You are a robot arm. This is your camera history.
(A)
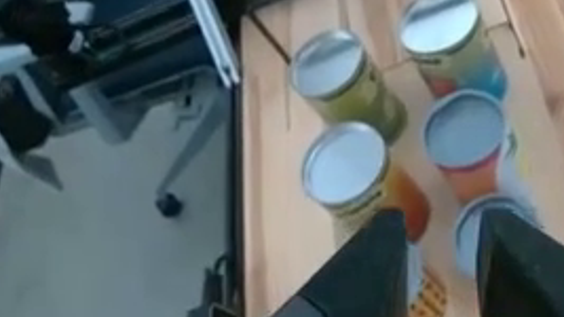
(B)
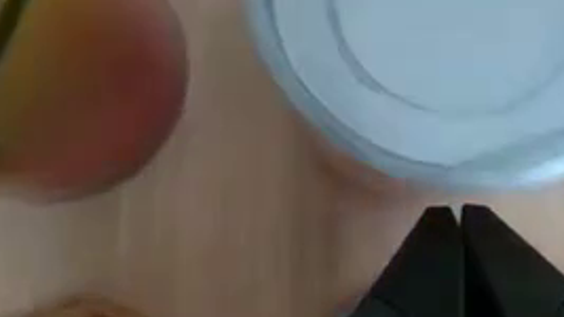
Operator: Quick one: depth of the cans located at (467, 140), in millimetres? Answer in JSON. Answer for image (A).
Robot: {"answer_mm": 480}
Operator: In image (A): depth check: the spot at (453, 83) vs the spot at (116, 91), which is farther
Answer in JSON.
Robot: {"answer": "spot at (116, 91)"}
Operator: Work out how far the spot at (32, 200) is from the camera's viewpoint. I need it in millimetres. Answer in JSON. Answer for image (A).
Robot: {"answer_mm": 2190}
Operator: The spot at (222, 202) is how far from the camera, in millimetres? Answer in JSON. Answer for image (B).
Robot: {"answer_mm": 216}
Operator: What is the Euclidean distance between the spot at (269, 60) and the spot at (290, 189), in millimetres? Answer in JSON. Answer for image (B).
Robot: {"answer_mm": 119}
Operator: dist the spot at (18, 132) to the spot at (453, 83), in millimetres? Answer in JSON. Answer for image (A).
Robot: {"answer_mm": 1219}
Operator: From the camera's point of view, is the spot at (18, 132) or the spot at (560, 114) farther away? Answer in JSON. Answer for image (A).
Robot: {"answer": "spot at (18, 132)"}
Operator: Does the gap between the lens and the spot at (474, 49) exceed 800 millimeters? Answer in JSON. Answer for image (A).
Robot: {"answer": false}
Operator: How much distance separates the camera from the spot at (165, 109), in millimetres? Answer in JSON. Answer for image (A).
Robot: {"answer_mm": 2083}
